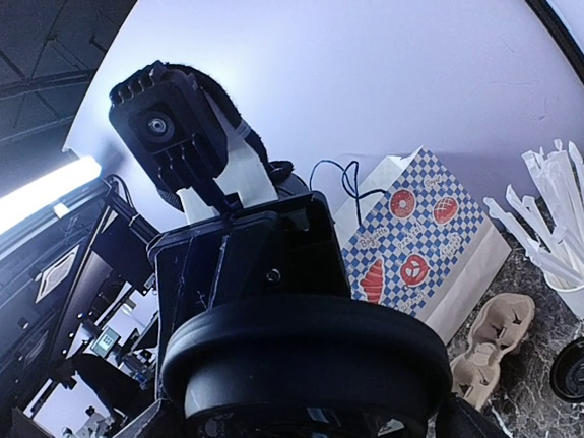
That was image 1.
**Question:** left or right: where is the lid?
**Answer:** right

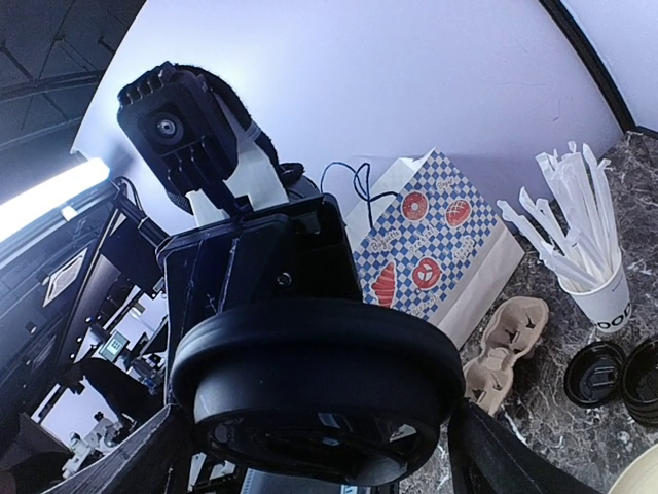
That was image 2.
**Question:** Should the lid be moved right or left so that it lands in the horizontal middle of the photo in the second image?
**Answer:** left

